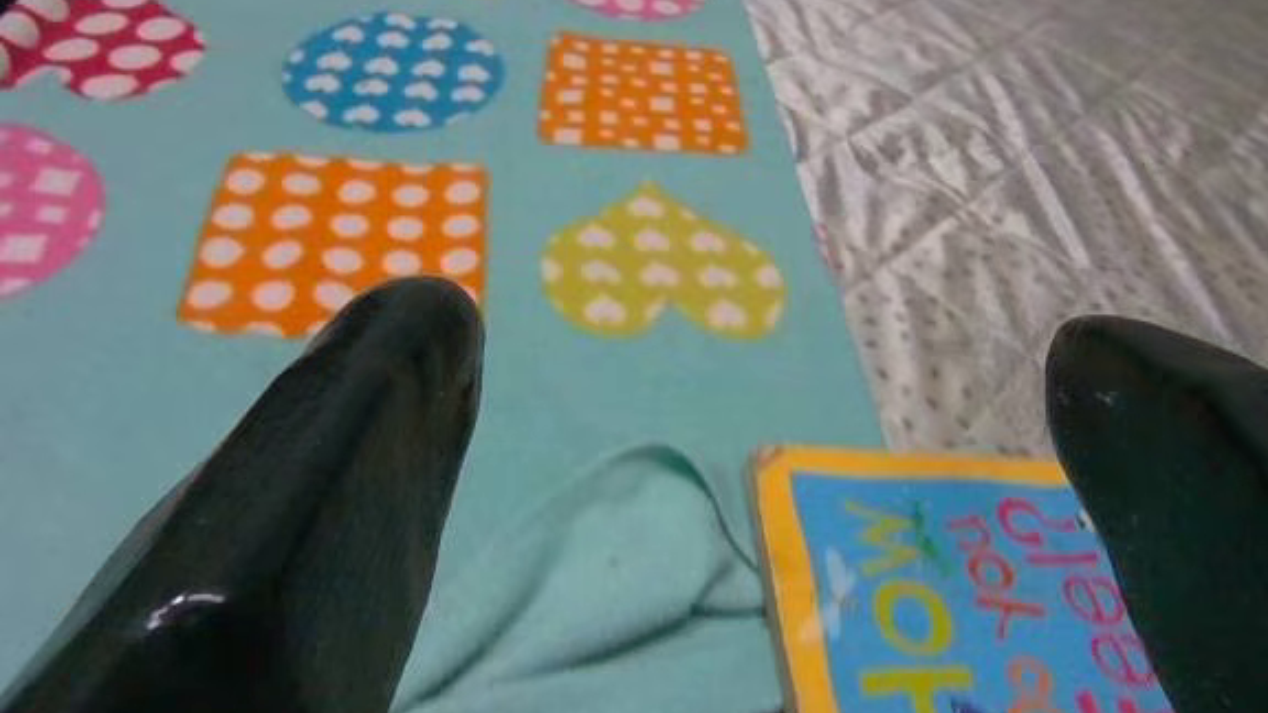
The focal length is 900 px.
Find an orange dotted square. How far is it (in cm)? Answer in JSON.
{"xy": [304, 232], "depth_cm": 44.2}
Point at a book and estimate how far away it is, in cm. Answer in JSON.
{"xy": [965, 665], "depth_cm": 33.2}
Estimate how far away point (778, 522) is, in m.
0.36
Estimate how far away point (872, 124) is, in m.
0.63
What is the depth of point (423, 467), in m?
0.08
